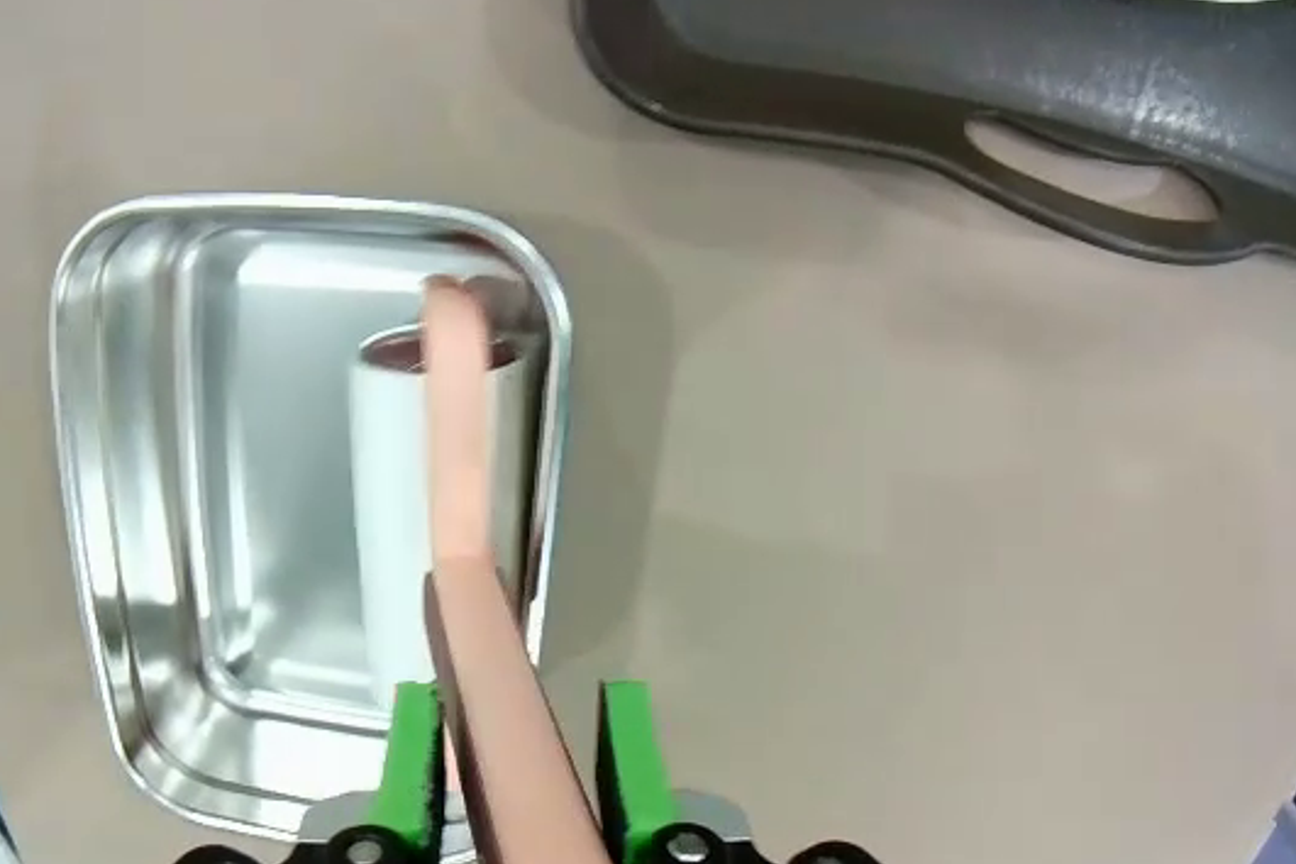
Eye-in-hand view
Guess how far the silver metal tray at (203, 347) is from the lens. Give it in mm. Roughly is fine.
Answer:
~247 mm.
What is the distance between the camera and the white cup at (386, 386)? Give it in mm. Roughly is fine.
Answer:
~201 mm.
